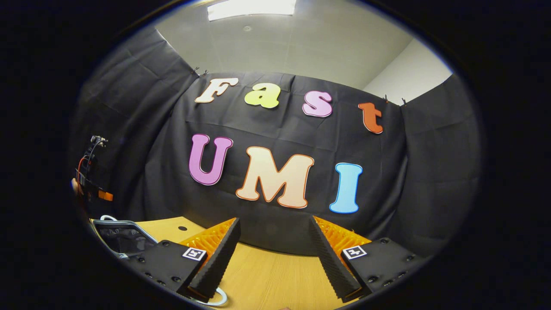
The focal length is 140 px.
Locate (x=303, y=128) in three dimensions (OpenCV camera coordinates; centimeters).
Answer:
(16.0, -19.4, 75.9)

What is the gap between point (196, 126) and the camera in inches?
29.41

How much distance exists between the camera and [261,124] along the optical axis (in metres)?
0.76

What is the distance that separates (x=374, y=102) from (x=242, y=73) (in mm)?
1123

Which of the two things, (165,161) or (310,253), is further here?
(165,161)

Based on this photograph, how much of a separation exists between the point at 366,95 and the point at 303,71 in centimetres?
173.9

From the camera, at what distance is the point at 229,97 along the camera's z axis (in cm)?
83.4

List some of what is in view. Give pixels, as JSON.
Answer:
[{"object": "pale ring", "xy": [217, 297]}]

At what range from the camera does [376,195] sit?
623mm

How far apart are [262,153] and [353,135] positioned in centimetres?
55.4

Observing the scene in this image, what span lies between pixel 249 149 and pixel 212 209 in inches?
16.27

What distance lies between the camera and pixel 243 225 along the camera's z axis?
62.1cm

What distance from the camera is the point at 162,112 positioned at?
2.271 feet

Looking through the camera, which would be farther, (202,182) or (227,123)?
(227,123)

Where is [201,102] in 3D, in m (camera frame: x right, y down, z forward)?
(-0.533, -0.459, 0.814)

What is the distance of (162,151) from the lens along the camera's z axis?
28.01 inches

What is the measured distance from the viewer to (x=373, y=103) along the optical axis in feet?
2.61

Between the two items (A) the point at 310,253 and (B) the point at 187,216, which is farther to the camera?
(B) the point at 187,216
